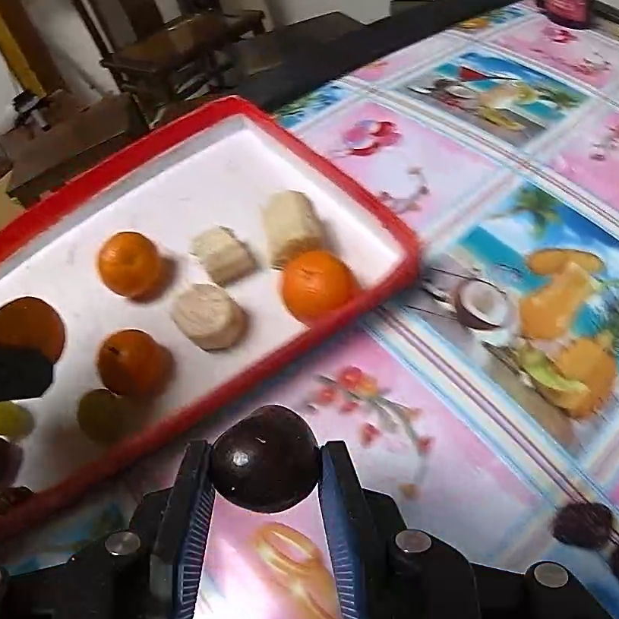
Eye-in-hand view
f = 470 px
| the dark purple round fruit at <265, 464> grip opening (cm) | 2.8 |
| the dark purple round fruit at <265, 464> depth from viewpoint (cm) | 11.0 |
